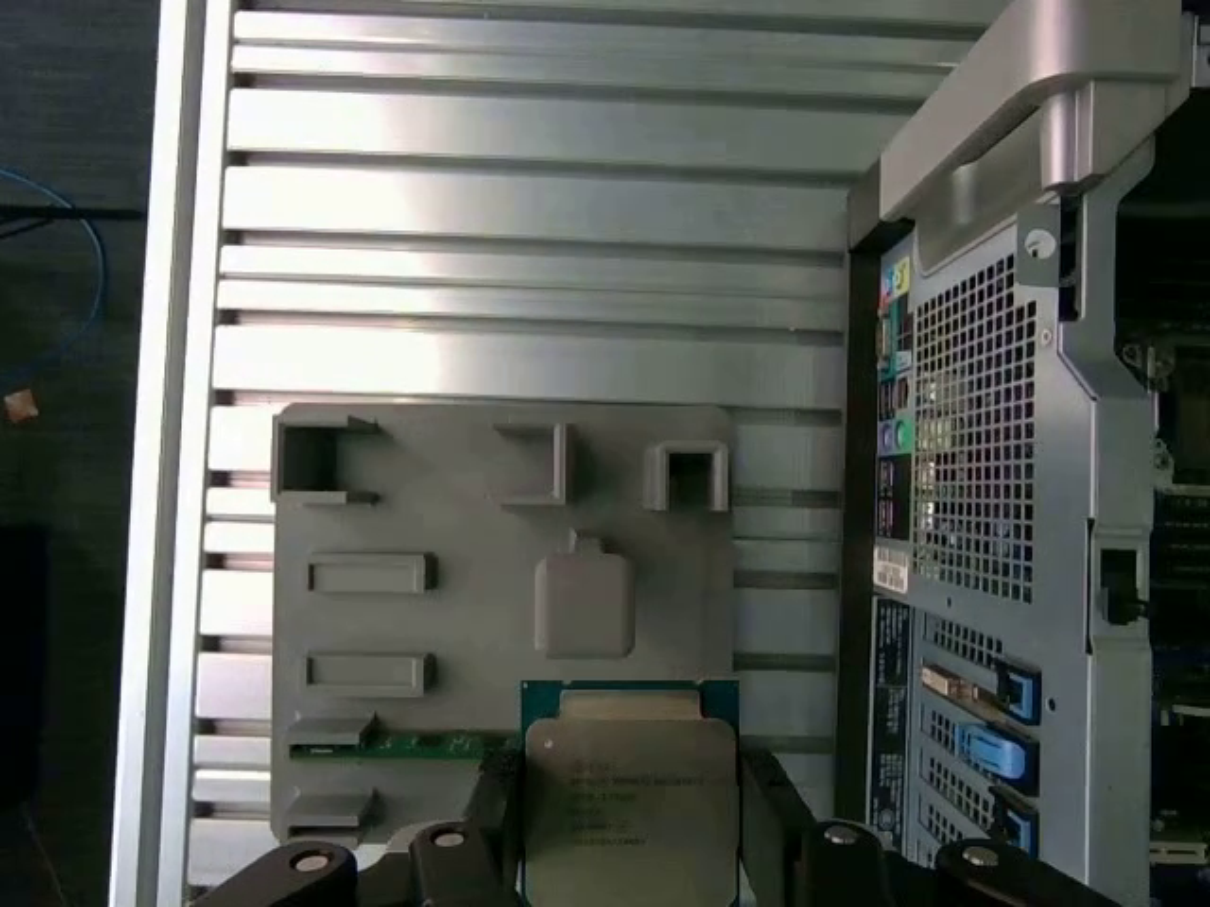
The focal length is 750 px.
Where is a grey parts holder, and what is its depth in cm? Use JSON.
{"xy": [467, 552], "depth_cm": 35.5}
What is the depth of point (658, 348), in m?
0.366
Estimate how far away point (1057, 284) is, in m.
0.214
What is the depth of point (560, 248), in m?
0.368
